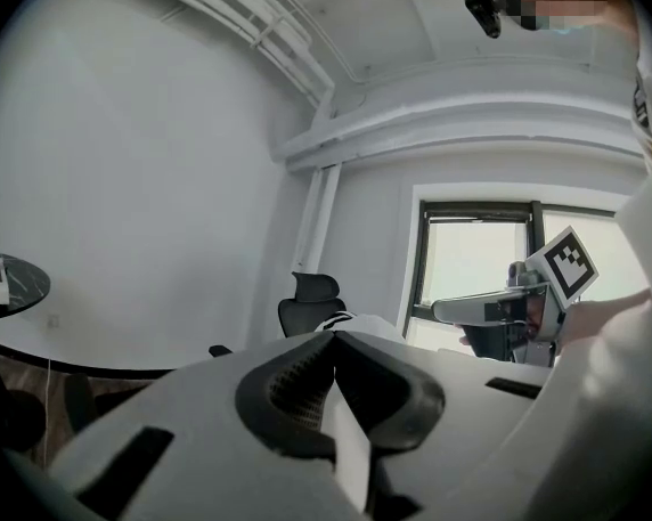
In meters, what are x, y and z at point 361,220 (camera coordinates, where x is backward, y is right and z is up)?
(-1.337, 0.289, 0.321)

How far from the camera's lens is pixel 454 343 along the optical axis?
109.6cm

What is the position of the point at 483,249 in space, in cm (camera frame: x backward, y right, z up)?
(-105.9, 124.1, 6.9)

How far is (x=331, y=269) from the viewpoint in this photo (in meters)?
1.422

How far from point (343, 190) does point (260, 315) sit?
1415mm

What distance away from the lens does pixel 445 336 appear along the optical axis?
45.19 inches

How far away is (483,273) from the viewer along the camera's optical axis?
1043 mm

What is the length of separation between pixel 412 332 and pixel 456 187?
1.190m

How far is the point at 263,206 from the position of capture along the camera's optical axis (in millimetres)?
1481

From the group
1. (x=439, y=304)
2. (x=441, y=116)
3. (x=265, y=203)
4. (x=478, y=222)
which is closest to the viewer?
(x=439, y=304)

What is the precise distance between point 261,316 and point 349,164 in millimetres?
1672

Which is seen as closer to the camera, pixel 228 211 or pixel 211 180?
pixel 211 180

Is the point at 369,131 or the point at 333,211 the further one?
the point at 333,211

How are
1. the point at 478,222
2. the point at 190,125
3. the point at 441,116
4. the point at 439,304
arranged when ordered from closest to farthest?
the point at 439,304 → the point at 441,116 → the point at 190,125 → the point at 478,222

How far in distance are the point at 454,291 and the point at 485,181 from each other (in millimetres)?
853

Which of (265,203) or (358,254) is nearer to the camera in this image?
(358,254)

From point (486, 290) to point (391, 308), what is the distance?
78.5cm

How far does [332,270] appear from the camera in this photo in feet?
4.633

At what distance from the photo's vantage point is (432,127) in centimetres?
76.5

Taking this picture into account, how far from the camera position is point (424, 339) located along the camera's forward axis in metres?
1.242

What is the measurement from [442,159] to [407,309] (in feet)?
3.992

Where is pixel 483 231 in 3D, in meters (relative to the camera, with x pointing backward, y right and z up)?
(-1.065, 1.264, 0.208)

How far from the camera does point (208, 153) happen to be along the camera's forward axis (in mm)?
1016
